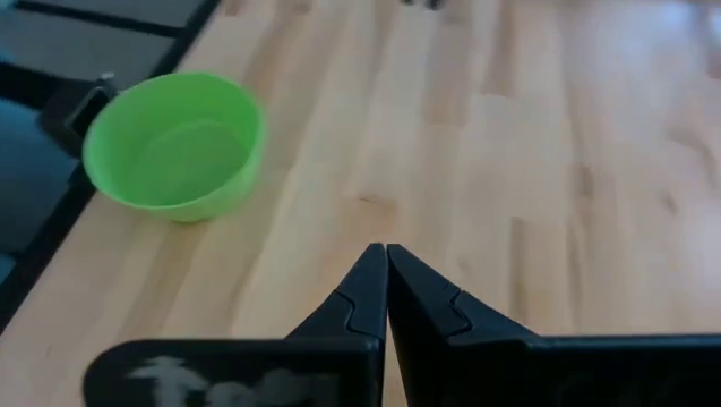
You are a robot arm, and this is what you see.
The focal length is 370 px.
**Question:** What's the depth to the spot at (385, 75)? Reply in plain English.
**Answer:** The range from the camera to the spot at (385, 75) is 35.1 cm.

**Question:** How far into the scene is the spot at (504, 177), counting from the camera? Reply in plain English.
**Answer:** The camera depth at the spot at (504, 177) is 30.1 cm.

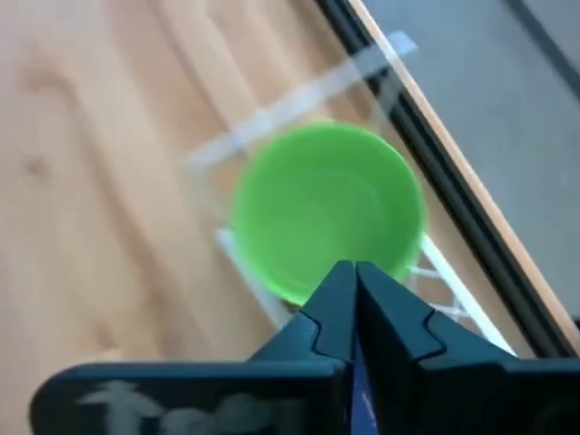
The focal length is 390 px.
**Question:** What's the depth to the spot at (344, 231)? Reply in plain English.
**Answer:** The range from the camera to the spot at (344, 231) is 28.6 cm.

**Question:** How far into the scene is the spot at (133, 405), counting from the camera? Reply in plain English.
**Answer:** The camera depth at the spot at (133, 405) is 3.5 cm.

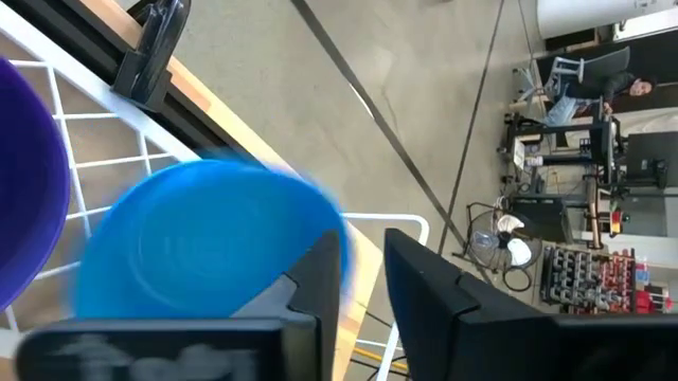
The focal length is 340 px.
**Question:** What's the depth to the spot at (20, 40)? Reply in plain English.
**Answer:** The range from the camera to the spot at (20, 40) is 15.7 cm.

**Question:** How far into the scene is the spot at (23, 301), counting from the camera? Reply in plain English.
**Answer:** The camera depth at the spot at (23, 301) is 16.0 cm.

